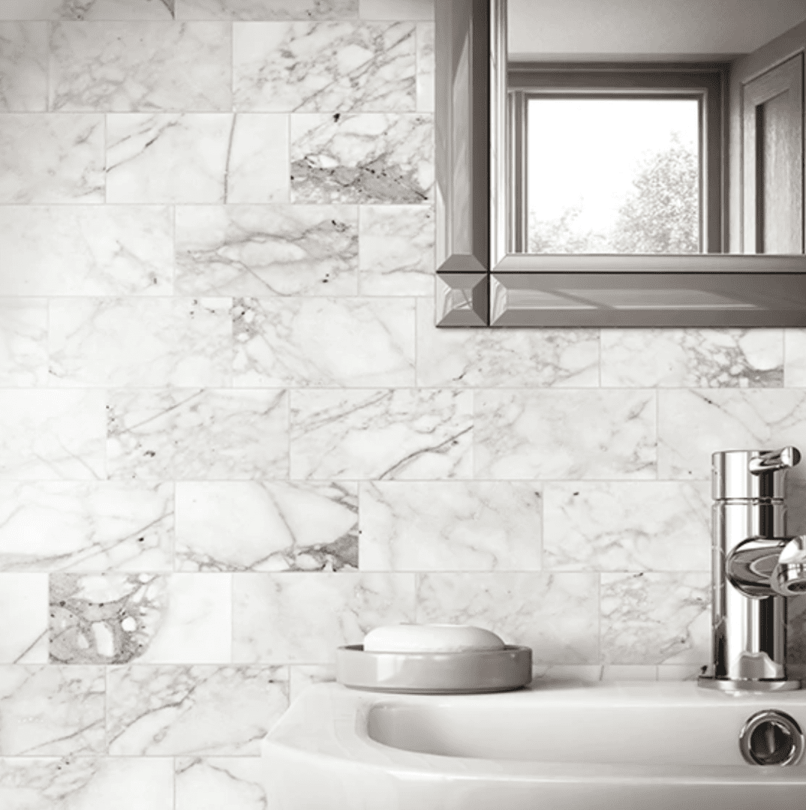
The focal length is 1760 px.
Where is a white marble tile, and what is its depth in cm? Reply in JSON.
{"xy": [450, 526], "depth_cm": 134.5}
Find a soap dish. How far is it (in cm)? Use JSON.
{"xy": [434, 670], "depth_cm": 120.7}
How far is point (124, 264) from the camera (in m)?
1.36
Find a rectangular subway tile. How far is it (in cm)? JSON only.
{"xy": [564, 435], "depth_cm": 135.1}
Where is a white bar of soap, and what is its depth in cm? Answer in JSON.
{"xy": [431, 639], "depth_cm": 122.2}
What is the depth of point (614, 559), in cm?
134.4
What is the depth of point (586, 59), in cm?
135.5
